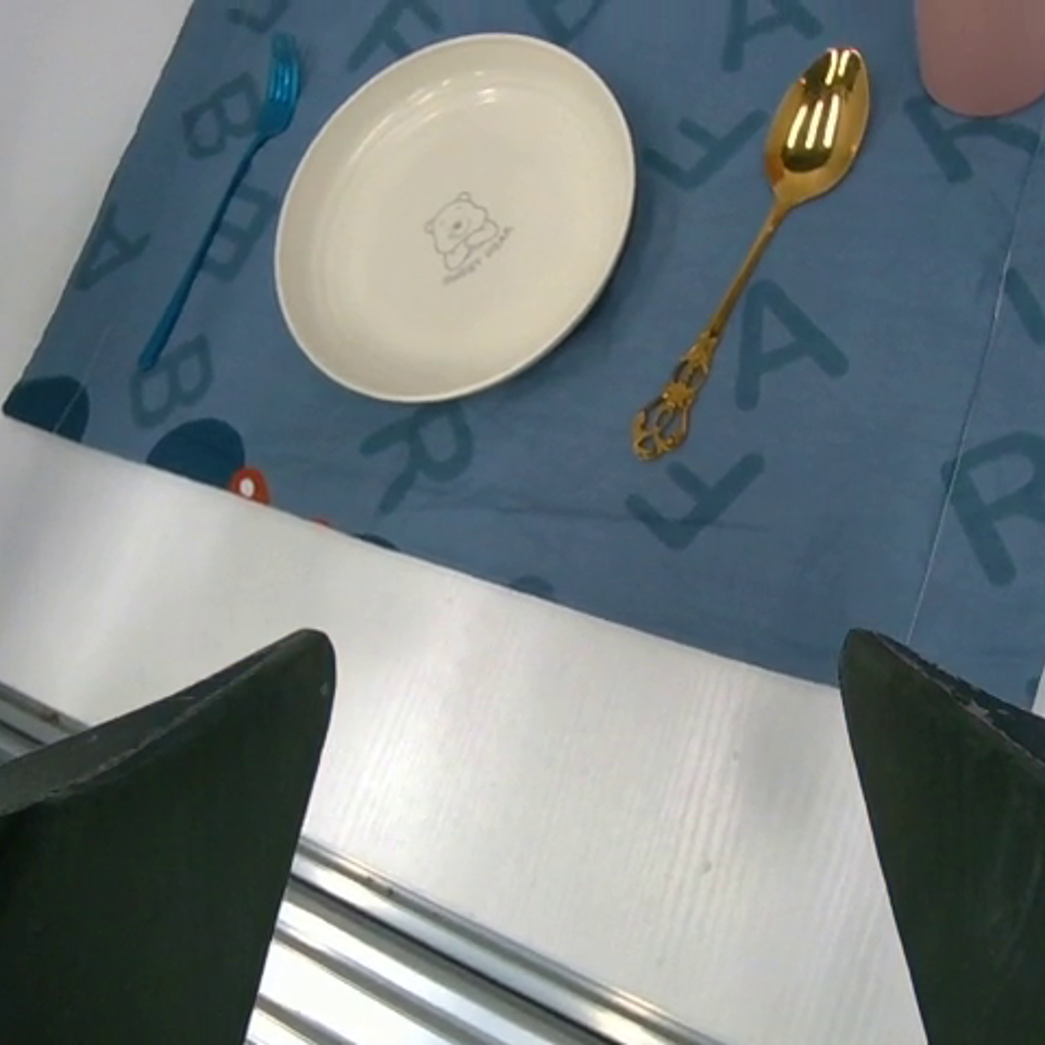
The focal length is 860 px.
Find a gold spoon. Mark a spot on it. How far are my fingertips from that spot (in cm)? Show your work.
Where the fingertips would meet: at (583, 646), depth ≈ 14.9 cm
Gold spoon: at (819, 120), depth ≈ 37.6 cm
Forward = object depth − fingertip depth = 37.6 − 14.9 = 22.7 cm
Right of the fingertips ≈ 9.9 cm
Down from the fingertips ≈ -20.2 cm
Straight-line distance = √(forward² + right² + down²) = √(22.7² + 9.9² + (-20.2)²) = 32.0 cm
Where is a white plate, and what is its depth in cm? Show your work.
Location: (458, 207)
Opposite edges: (313, 361), (598, 76)
Apparent size = √((598 − 313)² + (361 − 76)²) = 403 px
Actual size ≈ 19.7 cm
Depth = focal length × actual size ÷ apparent size = 860 × 19.7 ÷ 403 = 42.0 cm
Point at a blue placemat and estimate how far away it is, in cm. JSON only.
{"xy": [882, 473], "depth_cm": 35.4}
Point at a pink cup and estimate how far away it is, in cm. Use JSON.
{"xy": [993, 55], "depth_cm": 34.0}
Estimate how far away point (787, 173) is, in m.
0.39
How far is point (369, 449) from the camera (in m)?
0.43
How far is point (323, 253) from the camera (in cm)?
45.7
